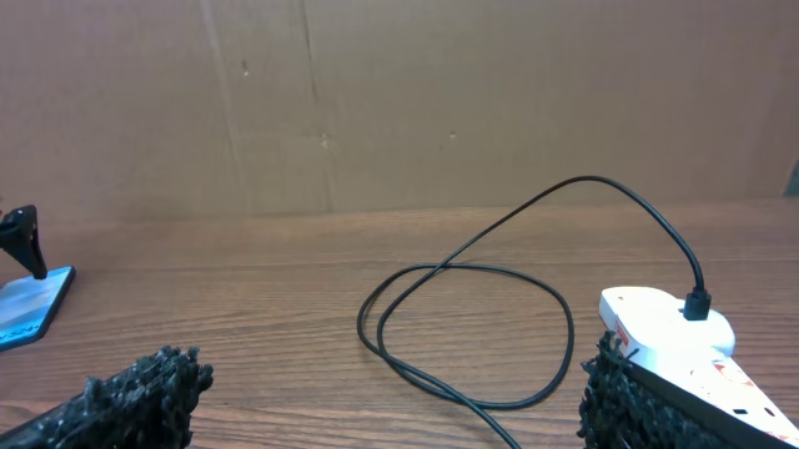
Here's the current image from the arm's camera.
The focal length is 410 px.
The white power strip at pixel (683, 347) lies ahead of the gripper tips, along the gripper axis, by 13.9 centimetres.
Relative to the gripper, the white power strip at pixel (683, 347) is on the right.
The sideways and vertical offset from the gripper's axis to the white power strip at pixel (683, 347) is 19.2 centimetres to the right and 11.6 centimetres down.
